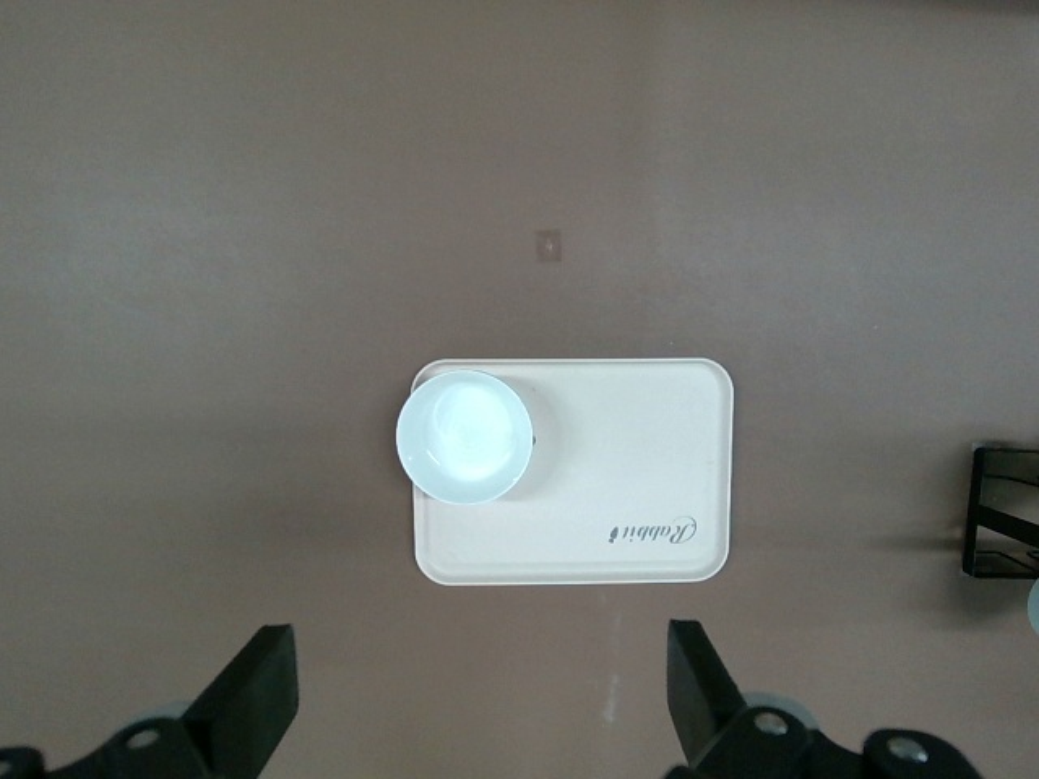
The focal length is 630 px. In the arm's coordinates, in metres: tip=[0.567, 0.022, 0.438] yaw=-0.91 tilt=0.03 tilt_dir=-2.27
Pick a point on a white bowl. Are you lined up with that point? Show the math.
White bowl: at (463, 422)
Spot straight below the gripper: (511, 414)
Offset right in the image ≈ -0.044 m
Offset up in the image ≈ -0.010 m
Image right, in the arm's axes = (cos(yaw), sin(yaw)) = (cos(-0.91), sin(-0.91)) = (0.614, -0.790)
Image up, in the arm's axes = (-sin(yaw), cos(yaw)) = (0.790, 0.614)
Move = offset right × image right + offset up × image up = -0.044 × (0.614, -0.790) + (-0.010) × (0.790, 0.614) = (-0.035, 0.029) m
Goal = tip + move = (0.567, 0.022) + (-0.035, 0.029) = (0.532, 0.051) m
Length of the move = √((-0.035)² + 0.029²) = 0.045 m
Lined up (within 0.02 m)? 0.045 ≥ 0.02, so no
